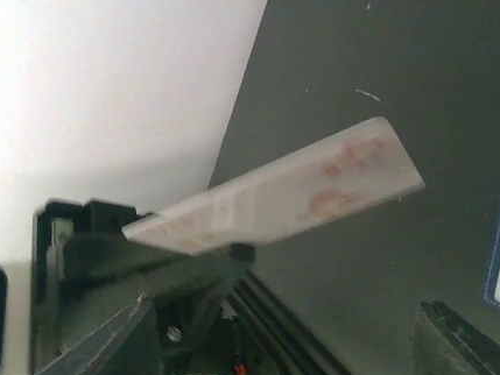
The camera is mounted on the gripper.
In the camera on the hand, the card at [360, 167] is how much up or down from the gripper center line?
up by 0.6 inches
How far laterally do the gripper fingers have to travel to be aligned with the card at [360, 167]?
right by 0.8 inches
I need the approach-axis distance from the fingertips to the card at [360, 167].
about 1.7 inches
